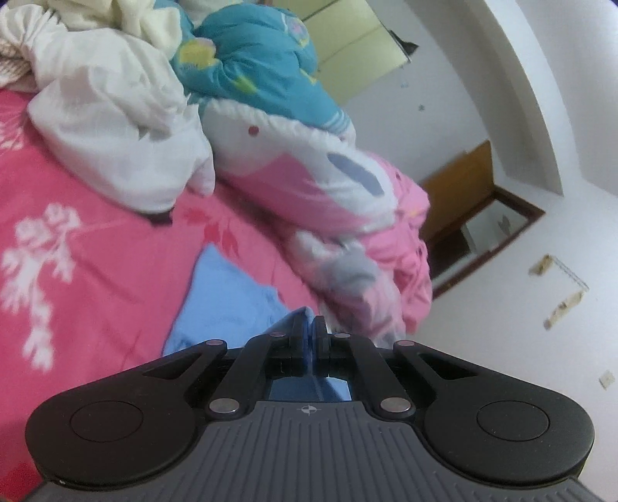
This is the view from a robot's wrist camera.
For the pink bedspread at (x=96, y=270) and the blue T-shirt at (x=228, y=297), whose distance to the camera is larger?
The blue T-shirt is the more distant one.
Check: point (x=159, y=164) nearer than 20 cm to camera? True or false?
False.
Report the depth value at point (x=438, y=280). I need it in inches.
Somewhere near 92.7 in.
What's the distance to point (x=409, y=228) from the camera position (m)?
I'd say 0.961 m.
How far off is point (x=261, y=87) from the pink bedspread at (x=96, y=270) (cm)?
roughly 46.7 cm
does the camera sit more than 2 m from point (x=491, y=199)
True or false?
True.
